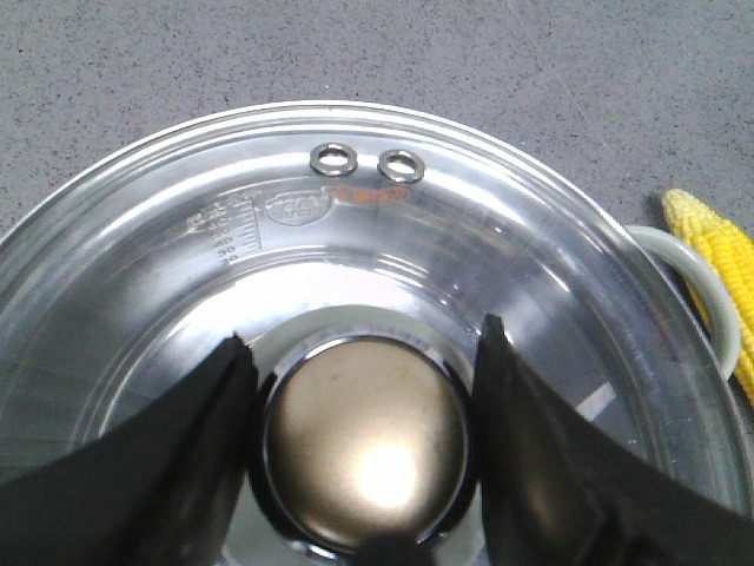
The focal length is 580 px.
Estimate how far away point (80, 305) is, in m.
0.189
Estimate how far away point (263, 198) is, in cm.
20.9
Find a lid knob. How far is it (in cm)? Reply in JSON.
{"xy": [362, 454], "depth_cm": 10.3}
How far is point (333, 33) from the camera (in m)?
0.409
